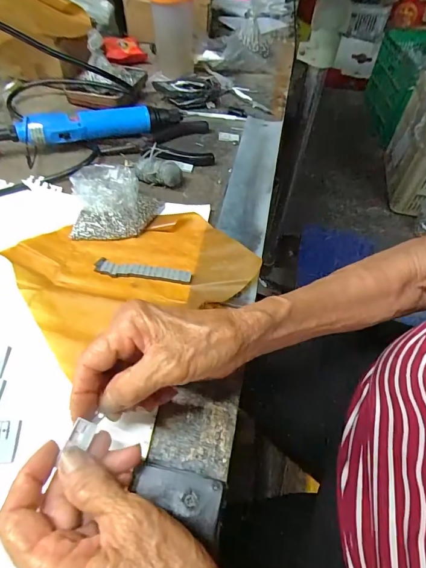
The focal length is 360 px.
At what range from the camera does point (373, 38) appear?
227.2 cm

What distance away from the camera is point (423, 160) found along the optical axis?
1.27 metres

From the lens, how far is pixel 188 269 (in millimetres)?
349

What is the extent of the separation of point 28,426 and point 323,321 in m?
0.23

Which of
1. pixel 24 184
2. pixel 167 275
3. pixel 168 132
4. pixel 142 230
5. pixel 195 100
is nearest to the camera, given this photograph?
pixel 167 275

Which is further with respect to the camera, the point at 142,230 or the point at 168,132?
the point at 168,132

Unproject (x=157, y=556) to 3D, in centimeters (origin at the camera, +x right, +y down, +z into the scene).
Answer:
(-2.4, 11.9, 15.5)

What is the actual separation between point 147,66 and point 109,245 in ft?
1.60

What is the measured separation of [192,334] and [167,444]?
9.3 centimetres

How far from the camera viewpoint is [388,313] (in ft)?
1.01

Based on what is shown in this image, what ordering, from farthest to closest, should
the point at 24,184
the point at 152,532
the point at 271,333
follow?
the point at 24,184, the point at 271,333, the point at 152,532

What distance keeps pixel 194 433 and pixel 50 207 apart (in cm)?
31.2

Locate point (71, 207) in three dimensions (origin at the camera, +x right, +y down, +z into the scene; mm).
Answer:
(-166, -89, 418)

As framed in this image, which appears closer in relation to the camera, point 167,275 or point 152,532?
point 152,532

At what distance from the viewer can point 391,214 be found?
1.53 metres

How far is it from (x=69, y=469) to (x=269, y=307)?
152 mm

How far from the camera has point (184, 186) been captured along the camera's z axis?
1.429 ft

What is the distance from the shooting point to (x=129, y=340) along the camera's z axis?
0.22 m

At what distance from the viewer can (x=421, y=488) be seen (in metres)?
0.22

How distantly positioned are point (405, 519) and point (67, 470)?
204mm

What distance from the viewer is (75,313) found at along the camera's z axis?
0.30 m

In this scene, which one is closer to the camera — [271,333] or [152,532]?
[152,532]

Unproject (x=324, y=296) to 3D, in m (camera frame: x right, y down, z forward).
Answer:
(0.086, 0.010, 0.275)
